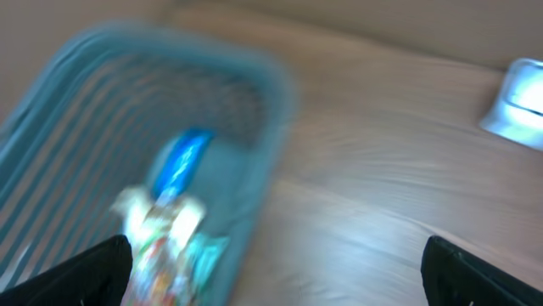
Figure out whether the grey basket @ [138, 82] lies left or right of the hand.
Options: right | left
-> left
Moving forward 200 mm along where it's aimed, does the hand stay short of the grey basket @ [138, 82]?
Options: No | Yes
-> Yes
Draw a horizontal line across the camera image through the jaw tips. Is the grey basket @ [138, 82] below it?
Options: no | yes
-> no
